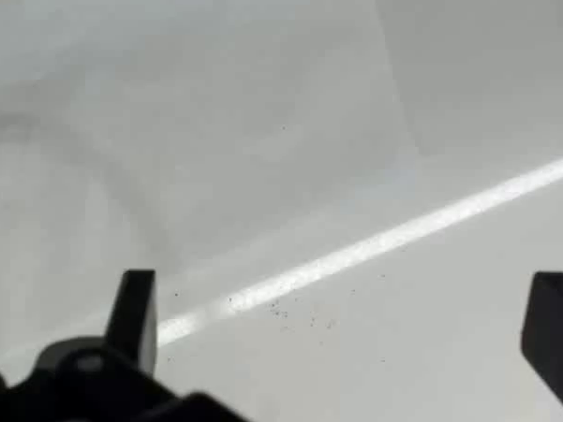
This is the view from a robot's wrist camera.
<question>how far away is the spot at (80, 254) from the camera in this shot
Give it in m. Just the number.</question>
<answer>0.356</answer>
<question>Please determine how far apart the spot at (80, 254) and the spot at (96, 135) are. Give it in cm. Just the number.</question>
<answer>6.4</answer>
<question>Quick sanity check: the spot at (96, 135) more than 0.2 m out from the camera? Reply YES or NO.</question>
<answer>YES</answer>
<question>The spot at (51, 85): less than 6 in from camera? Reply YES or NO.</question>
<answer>NO</answer>
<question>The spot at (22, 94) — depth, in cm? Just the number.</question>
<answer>32.8</answer>
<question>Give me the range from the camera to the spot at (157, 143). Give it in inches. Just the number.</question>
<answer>14.1</answer>
